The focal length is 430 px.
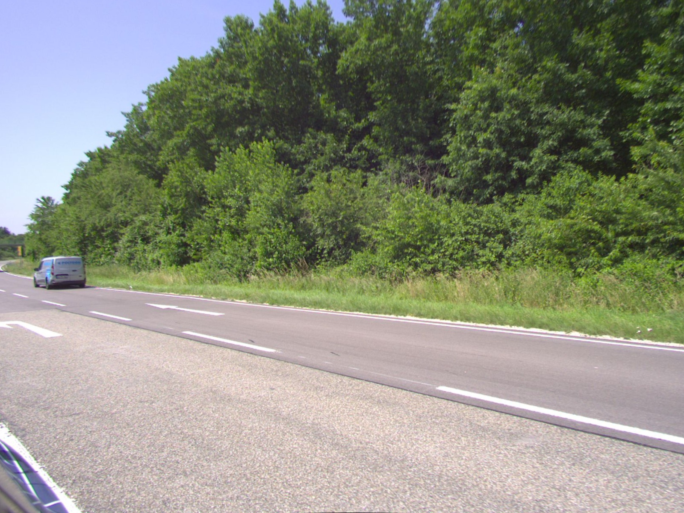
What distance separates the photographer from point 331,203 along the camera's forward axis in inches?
792

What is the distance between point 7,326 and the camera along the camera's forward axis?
1076 centimetres

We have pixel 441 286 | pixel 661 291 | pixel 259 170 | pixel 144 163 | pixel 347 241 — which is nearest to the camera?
pixel 661 291

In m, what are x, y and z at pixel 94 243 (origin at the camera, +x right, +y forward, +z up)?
(-24.56, 43.22, 1.22)

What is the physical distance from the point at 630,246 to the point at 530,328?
18.5 feet

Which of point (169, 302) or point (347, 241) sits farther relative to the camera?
point (347, 241)

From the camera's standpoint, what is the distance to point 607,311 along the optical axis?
8906 millimetres

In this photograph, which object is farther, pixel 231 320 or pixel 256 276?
pixel 256 276

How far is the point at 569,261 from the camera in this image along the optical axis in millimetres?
11815

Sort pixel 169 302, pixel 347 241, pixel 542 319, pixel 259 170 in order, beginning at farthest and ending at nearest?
1. pixel 259 170
2. pixel 347 241
3. pixel 169 302
4. pixel 542 319

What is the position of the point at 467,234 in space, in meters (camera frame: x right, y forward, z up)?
(4.61, 15.59, 0.78)

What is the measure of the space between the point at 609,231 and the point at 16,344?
14.6 m

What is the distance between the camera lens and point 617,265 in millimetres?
11698

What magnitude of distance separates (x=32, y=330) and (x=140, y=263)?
25450mm

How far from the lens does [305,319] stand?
10.7 m

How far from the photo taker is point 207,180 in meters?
23.6

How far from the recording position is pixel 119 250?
37522mm

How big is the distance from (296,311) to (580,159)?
52.7 feet

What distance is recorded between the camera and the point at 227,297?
16926 mm

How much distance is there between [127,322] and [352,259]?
11150 mm

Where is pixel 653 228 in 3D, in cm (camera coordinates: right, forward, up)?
(886, 1187, 77)

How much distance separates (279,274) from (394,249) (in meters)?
6.17

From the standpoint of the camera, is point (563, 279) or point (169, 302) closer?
point (563, 279)
